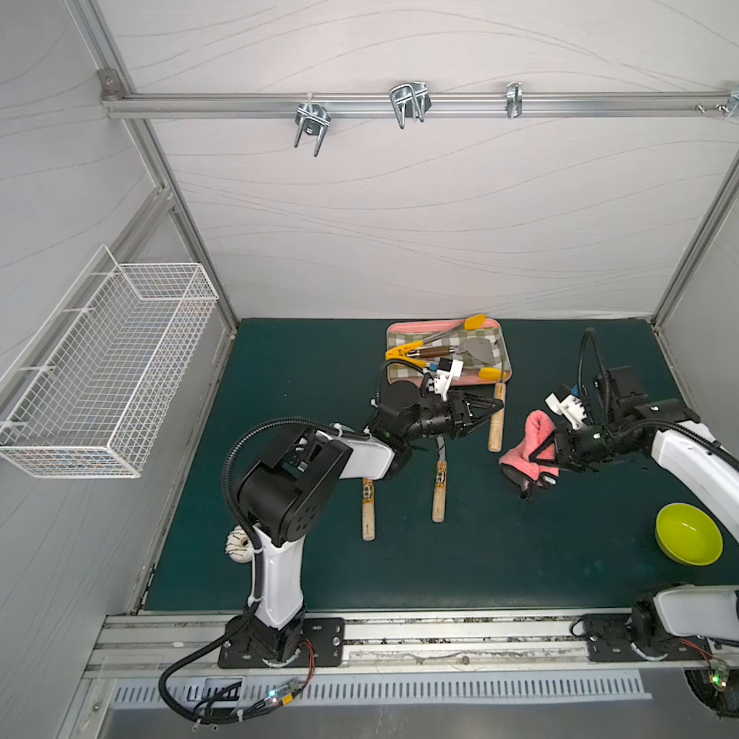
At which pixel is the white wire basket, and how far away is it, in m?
(93, 393), 0.693 m
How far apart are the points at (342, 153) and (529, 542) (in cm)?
85.4
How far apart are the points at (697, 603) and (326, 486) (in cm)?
49.3
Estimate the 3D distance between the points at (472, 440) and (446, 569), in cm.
25.0
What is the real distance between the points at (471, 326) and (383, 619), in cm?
71.9
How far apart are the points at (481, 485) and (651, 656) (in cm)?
39.1
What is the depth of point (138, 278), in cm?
78.9
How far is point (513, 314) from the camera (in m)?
1.260
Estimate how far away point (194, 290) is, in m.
0.745
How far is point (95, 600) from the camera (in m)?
0.743
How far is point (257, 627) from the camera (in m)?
0.641
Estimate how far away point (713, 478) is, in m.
0.510
